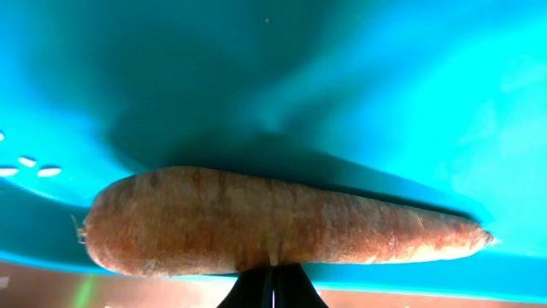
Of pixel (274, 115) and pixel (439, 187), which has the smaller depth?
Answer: pixel (274, 115)
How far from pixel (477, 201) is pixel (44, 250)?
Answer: 14.7 cm
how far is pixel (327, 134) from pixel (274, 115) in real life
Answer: 1.5 cm
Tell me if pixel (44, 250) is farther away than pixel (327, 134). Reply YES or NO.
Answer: YES
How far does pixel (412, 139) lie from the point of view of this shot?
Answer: 7.2 cm
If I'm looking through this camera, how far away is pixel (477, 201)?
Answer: 9.4 cm
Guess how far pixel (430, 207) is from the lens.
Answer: 9.6 cm
